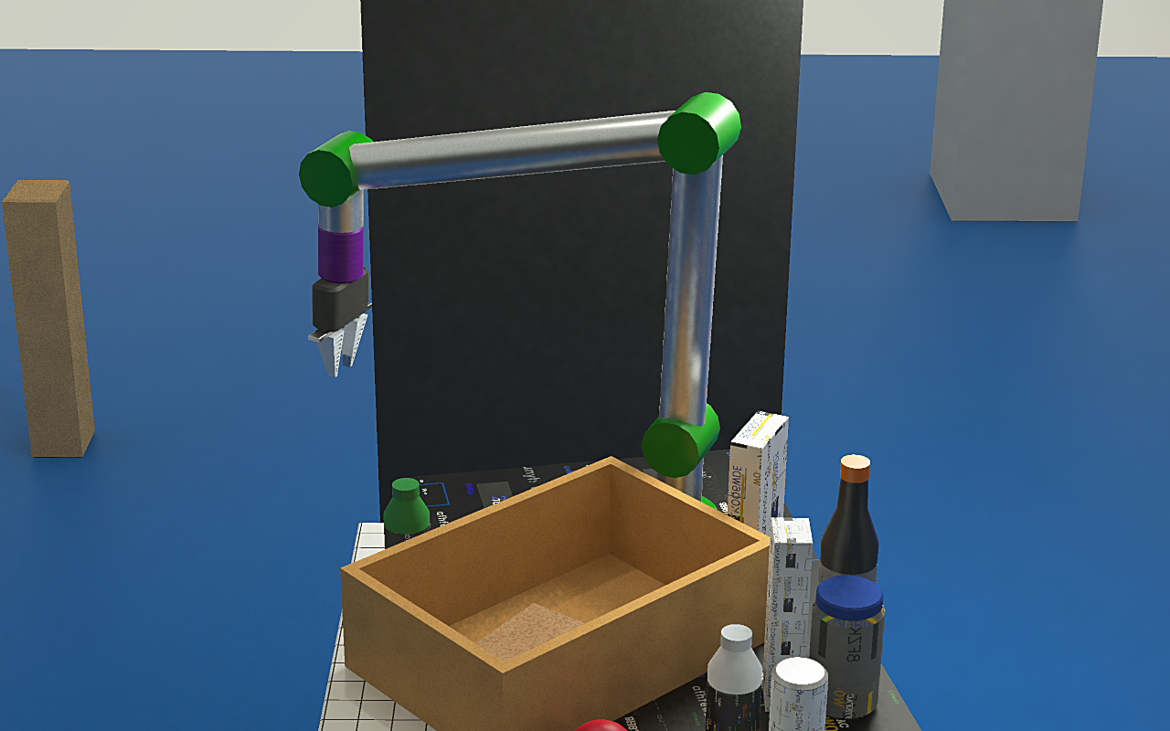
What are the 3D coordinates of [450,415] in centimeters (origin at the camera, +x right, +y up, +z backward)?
(-18.1, -6.7, -279.3)

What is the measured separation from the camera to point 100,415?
14.041 feet

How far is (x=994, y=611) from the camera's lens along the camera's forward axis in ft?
11.845

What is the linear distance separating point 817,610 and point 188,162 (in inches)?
155.30

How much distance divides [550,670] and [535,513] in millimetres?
313

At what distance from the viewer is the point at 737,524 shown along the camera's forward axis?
7.307 feet

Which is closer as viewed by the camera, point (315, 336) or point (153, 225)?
point (315, 336)

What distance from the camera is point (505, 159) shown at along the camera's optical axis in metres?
2.307

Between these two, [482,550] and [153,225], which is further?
[153,225]

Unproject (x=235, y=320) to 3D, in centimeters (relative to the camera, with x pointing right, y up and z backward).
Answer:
(-79.6, 10.3, -472.7)

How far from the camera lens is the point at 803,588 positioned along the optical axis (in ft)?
6.740

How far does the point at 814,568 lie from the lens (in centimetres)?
237.9

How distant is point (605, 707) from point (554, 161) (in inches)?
23.88

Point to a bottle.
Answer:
(734,683)

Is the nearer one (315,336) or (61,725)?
(315,336)

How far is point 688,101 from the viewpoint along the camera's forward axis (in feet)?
7.347

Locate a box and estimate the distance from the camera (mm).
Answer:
[786,595], 2058 mm

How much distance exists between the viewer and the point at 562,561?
7.707 feet

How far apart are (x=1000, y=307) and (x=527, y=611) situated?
2.824m
